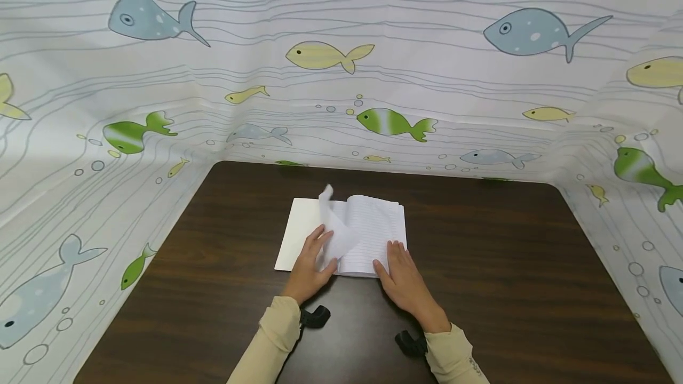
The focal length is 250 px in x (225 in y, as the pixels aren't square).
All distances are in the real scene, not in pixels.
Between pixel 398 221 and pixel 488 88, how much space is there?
35.7 cm

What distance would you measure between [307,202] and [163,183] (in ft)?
1.077

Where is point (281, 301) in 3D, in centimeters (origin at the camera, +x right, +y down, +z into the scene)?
(-11.6, 21.9, 44.5)

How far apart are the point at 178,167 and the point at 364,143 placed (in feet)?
1.488

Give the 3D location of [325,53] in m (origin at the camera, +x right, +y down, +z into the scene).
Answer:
(-0.035, -0.262, 0.421)

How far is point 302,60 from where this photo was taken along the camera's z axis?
0.430 metres

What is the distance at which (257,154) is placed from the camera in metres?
0.712

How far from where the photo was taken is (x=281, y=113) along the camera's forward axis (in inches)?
22.02

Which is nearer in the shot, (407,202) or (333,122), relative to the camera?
(333,122)

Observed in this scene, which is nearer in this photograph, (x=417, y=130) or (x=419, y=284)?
(x=419, y=284)

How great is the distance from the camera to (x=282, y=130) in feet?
2.014

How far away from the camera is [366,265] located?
51.5cm

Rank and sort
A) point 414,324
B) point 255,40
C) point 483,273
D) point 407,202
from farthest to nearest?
point 407,202 → point 483,273 → point 414,324 → point 255,40

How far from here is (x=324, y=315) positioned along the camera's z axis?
462 millimetres

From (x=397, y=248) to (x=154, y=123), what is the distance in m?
0.606

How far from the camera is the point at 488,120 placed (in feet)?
1.631

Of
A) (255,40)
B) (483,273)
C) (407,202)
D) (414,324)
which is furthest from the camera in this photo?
(407,202)

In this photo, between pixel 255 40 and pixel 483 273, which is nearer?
pixel 255 40

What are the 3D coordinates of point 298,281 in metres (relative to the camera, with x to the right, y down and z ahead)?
(-0.089, 0.187, 0.461)

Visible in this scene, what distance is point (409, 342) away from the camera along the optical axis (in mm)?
429

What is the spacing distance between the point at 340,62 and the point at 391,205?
37.9 centimetres

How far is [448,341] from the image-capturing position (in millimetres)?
375

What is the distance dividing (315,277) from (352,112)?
1.286 feet
